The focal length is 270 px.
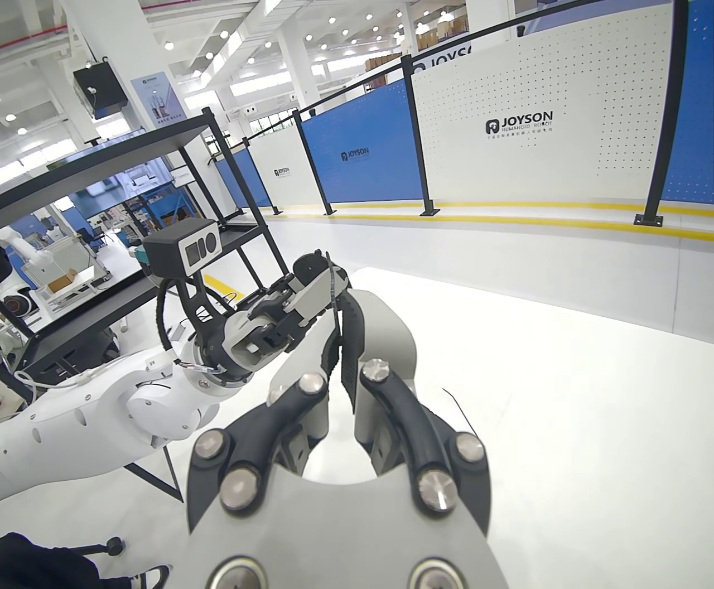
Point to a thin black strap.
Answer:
(332, 281)

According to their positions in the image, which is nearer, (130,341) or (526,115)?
(526,115)

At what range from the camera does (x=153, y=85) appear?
10.096 feet

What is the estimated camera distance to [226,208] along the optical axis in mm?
4343

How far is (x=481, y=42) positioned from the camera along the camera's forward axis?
1785mm

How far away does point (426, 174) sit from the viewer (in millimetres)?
2462

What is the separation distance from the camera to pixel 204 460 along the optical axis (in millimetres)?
69

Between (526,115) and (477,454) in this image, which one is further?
(526,115)

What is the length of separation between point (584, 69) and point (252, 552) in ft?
7.698

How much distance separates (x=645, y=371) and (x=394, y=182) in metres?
2.792

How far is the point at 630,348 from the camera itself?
13.61 inches

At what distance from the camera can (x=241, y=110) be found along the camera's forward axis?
14.444 feet

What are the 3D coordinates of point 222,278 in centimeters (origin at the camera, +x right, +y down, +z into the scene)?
(-131.0, -17.9, 278.8)

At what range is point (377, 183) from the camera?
2.948 m

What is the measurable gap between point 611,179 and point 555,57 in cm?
81.9

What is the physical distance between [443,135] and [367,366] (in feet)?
8.499

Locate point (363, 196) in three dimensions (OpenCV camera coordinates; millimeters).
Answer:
(156, -1168, 3199)

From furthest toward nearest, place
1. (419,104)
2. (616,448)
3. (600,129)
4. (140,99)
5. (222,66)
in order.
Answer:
(222,66) > (140,99) > (419,104) > (600,129) > (616,448)
